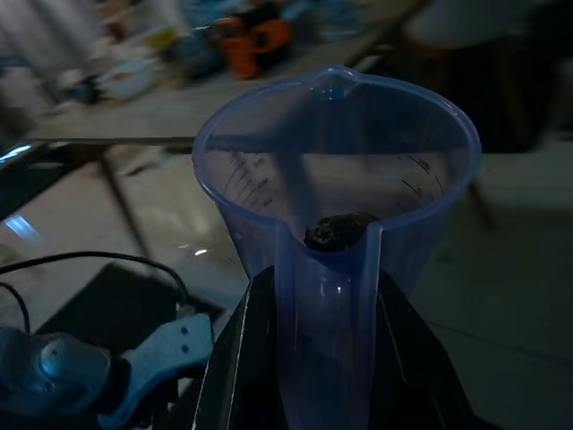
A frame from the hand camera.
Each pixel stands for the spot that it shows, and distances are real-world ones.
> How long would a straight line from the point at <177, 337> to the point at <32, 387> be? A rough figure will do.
109 mm.
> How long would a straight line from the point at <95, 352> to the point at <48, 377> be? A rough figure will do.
37 mm.
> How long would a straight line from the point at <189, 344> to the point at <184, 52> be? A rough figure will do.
744 mm.
